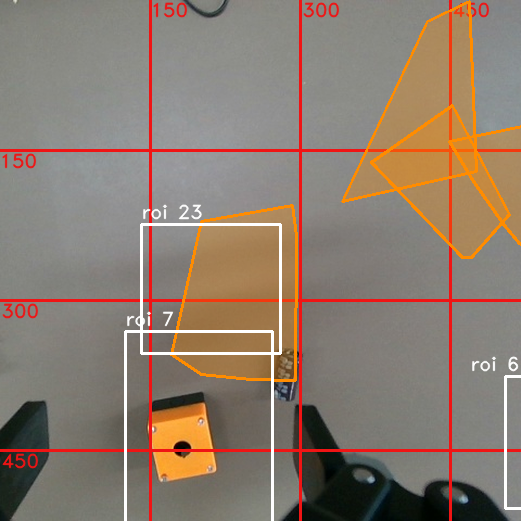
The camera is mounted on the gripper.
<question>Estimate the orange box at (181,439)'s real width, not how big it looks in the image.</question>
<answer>about 3.0 inches</answer>
